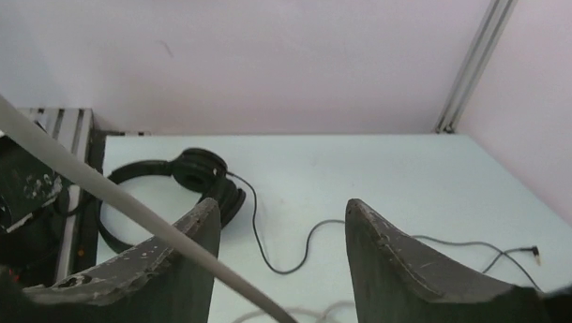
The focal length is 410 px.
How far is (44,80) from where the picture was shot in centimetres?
62.3

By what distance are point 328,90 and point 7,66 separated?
0.535 meters

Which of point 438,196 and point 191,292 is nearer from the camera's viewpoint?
point 191,292

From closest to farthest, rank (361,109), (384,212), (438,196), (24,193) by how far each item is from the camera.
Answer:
(24,193) < (384,212) < (438,196) < (361,109)

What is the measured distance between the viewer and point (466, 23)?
30.54 inches

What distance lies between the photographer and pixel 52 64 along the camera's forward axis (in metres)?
0.613

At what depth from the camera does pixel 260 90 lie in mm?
740

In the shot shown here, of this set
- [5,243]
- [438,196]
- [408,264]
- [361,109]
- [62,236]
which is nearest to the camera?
[408,264]

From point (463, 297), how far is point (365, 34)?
2.372ft

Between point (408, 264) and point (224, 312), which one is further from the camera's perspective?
point (224, 312)

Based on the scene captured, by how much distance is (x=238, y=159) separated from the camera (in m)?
0.634

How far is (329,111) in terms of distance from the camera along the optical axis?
2.659 ft

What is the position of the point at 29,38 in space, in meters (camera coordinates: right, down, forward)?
(-0.377, -0.181, 0.584)

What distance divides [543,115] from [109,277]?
0.790 metres

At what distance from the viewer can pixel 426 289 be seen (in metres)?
0.068

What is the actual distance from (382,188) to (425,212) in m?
0.074

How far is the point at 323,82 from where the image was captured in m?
0.767

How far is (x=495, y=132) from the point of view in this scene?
2.602 feet

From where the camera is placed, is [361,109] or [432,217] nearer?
[432,217]

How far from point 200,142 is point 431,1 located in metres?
0.485

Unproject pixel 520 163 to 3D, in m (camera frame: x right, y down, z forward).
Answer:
(0.432, 0.003, 0.741)

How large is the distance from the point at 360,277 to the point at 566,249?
2.076ft

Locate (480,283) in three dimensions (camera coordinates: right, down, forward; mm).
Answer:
(35, 22, 72)
